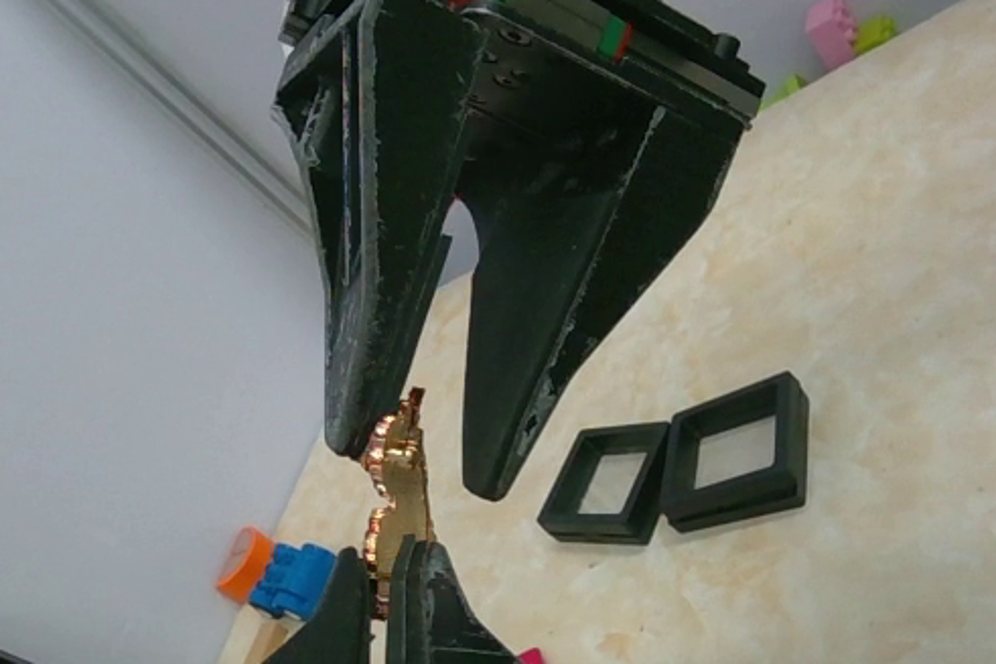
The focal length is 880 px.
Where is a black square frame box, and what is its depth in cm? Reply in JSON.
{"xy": [767, 492], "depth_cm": 41.8}
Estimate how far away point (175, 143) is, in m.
0.871
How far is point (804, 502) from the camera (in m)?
0.412
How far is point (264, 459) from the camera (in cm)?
85.8
